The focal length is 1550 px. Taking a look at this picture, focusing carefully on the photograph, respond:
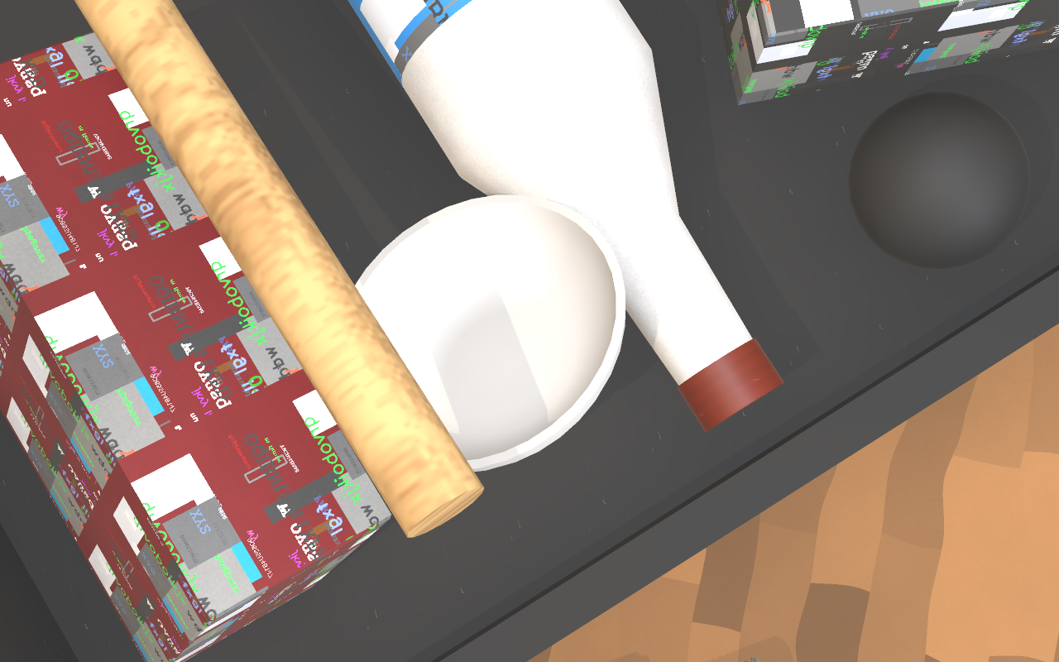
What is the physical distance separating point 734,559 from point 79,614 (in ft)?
0.737

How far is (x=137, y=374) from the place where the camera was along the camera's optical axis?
1.441 ft

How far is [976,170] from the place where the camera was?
0.492 meters

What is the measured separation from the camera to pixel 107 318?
1.450 ft

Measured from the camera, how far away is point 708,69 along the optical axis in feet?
1.828

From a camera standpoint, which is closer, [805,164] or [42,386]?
[42,386]

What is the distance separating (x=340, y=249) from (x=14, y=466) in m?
0.135

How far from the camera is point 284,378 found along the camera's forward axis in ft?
1.495

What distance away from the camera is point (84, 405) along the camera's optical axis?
1.413ft

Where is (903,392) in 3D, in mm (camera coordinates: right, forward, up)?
(113, 467, -19)

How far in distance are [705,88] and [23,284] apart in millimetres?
249

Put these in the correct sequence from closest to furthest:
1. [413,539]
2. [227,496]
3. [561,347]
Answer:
[227,496] < [561,347] < [413,539]

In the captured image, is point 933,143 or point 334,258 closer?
point 334,258

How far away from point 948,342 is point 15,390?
28.9 centimetres

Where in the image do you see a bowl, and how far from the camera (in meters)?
(502,319), 0.505 meters

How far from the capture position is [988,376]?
1.783 feet

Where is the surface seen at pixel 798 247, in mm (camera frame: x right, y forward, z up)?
(95, 547, 30)

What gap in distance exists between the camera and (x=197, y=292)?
0.455 metres
